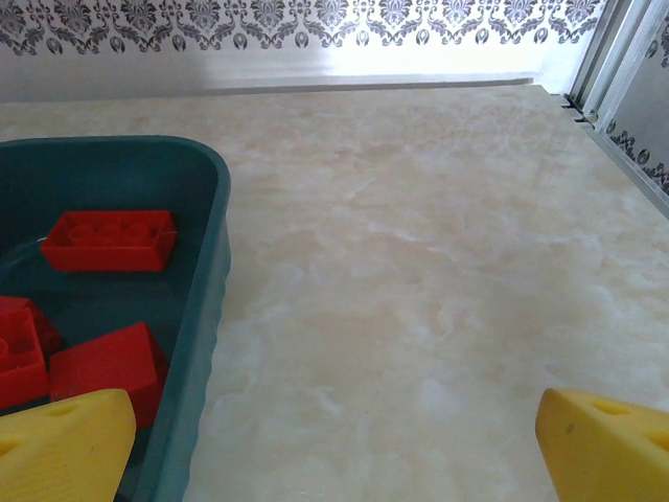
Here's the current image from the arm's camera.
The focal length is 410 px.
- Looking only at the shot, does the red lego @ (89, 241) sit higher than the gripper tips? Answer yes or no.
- Yes.
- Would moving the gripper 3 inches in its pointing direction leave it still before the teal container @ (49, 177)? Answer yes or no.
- Yes
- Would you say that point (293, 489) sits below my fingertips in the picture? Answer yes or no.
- Yes.
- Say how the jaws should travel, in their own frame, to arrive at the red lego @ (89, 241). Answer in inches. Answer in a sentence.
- You'd move 5.5 inches left, 0.8 inches down and 5.7 inches forward.
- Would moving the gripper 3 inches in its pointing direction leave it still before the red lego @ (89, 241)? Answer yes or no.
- Yes
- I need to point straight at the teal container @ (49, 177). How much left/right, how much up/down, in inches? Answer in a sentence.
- I'd say 6.4 inches left and 0.5 inches up.
